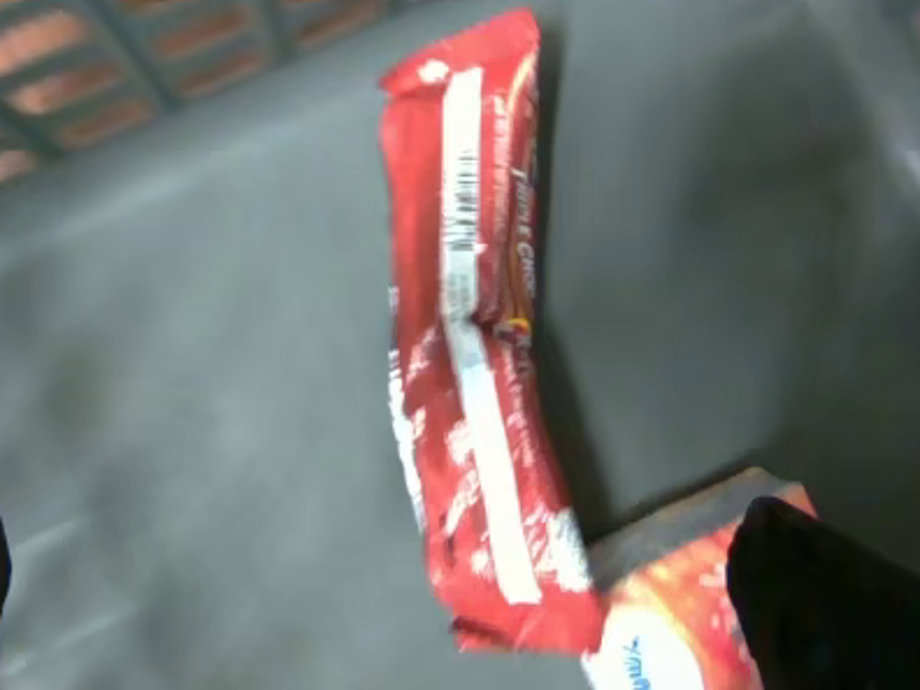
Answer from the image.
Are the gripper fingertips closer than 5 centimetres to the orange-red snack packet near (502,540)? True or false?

false

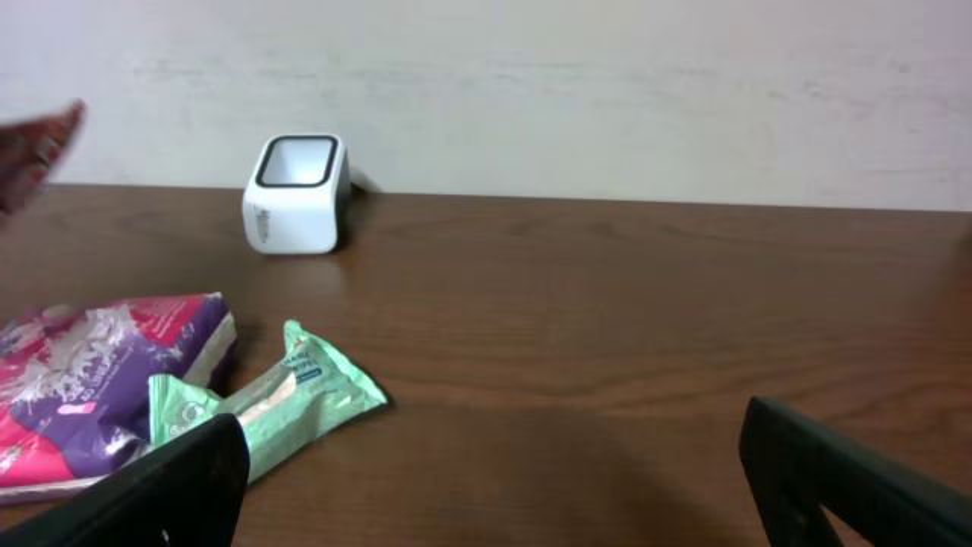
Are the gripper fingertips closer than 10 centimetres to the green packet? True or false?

false

